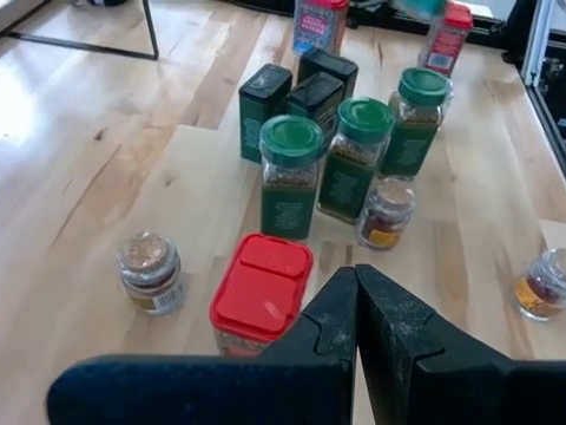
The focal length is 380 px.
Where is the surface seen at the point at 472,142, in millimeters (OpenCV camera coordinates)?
(233, -86, 451)

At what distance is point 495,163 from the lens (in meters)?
0.429

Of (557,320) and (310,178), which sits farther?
(557,320)

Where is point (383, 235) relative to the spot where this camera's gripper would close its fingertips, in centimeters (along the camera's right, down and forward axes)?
(6.8, 0.0, 21.6)

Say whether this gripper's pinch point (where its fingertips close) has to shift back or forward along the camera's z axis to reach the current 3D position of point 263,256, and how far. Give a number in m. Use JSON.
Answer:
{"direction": "forward", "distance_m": 0.127}

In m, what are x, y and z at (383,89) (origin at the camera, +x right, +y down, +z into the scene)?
(0.138, -0.168, 0.513)

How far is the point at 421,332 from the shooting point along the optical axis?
0.209 feet

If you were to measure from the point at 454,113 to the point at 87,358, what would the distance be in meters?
0.480

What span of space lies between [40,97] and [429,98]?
42.5 centimetres

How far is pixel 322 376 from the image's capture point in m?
0.034

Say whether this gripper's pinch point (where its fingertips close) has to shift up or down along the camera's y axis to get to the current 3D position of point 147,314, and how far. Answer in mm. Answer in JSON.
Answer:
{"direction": "down", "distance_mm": 57}

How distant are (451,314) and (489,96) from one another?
14.43 inches

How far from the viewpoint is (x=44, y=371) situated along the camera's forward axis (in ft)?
0.875

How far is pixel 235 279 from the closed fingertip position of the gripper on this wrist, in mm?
127

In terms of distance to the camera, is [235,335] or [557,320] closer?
[235,335]

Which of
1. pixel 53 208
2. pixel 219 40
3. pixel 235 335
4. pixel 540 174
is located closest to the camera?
pixel 235 335

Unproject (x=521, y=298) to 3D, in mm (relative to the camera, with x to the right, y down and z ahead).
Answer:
(202, 73, 305)

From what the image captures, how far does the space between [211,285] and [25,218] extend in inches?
6.91

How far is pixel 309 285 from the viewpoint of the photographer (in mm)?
316

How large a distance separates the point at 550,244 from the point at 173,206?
36.7cm

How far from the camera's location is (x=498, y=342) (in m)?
0.290

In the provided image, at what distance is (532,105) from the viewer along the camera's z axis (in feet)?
1.689

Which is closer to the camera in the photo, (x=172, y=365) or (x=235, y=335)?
(x=172, y=365)

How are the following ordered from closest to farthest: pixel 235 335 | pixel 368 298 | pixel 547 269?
1. pixel 368 298
2. pixel 235 335
3. pixel 547 269

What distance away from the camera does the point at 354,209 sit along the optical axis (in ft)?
1.130

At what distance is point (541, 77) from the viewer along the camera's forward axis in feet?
2.057

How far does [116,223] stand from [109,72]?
248mm
